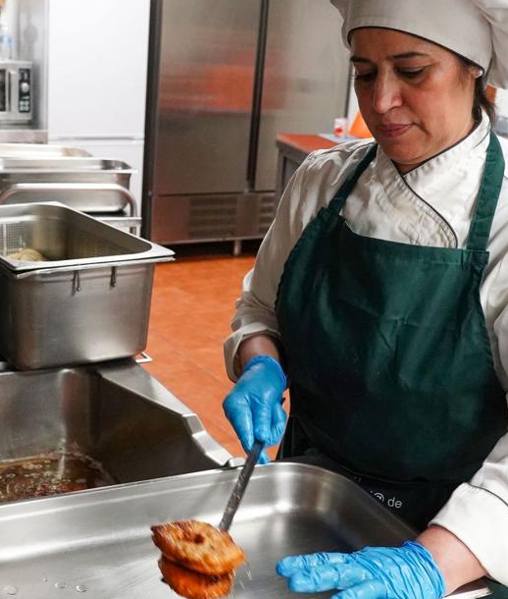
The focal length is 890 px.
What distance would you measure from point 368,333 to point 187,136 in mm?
4716

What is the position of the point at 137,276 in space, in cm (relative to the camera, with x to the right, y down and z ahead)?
(-25, -5, 188)

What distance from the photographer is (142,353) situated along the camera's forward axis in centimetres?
208

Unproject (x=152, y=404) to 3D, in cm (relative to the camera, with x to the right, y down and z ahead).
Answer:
(-20, 21, 177)

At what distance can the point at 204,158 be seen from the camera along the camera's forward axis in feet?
20.0

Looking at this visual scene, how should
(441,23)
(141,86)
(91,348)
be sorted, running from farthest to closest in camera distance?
1. (141,86)
2. (91,348)
3. (441,23)

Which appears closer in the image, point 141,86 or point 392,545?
point 392,545

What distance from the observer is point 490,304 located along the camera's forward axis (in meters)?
1.33

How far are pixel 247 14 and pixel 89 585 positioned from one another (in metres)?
5.29

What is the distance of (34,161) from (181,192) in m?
2.61

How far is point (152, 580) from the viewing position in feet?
3.90

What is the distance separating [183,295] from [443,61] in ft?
14.1

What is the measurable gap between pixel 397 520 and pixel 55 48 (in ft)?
15.6

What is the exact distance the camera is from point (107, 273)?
1836mm

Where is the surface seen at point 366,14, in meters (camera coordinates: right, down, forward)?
(0.17, -0.43, 1.35)

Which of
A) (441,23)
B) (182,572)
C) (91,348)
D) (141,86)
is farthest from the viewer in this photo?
(141,86)

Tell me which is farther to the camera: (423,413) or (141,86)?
(141,86)

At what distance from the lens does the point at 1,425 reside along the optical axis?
1883 mm

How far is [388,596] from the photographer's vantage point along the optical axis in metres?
1.00

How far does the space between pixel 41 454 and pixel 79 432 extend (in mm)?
100

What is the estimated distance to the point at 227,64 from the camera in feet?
19.6

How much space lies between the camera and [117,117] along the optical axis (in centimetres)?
567

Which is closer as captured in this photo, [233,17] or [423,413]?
[423,413]
